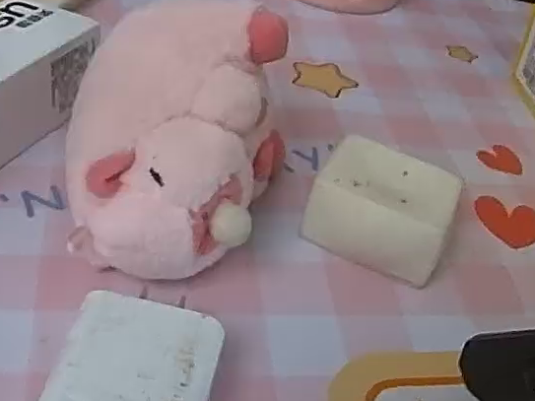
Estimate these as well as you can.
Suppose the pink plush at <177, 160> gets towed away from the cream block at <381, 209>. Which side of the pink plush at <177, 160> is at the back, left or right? right
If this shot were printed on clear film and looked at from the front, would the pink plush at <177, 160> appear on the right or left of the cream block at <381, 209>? left
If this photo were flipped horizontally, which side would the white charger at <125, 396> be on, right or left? right
